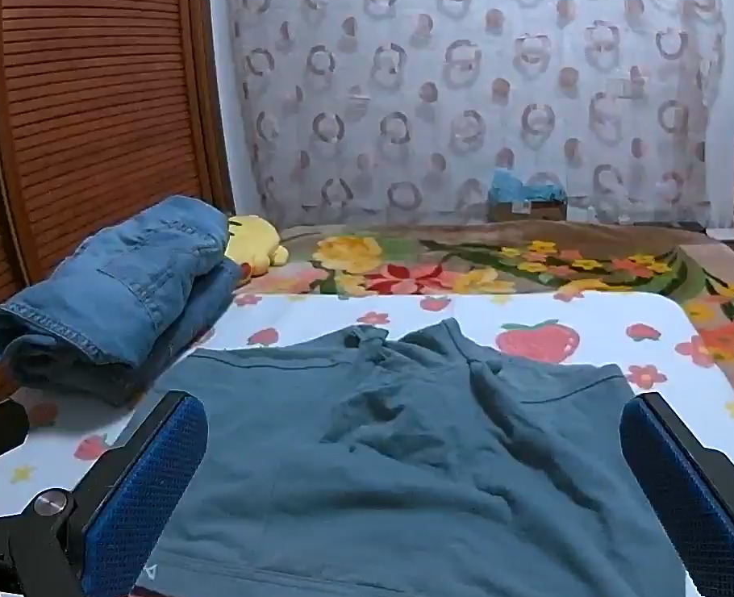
[request] Which one is closer up, the surface at <558, 421> or the surface at <652, 81>?
[reply] That would be the surface at <558, 421>.
[request] Of the surface at <314, 55> and the surface at <2, 498>, which sits deeper in the scene?
[reply] My answer is the surface at <314, 55>.
[request] Now find how far the surface at <331, 161> is from the surface at <314, 55>.
[reply] Around 51.6 cm, point to point.
[request] What's the range from the camera to the surface at <148, 360>?
[reply] The depth is 45.1 cm.
[request] Farther one, the surface at <331, 161> or the surface at <402, 503>?
[reply] the surface at <331, 161>
[request] Distance between the surface at <2, 498> and the surface at <558, 421> please
[reply] roughly 41.8 cm
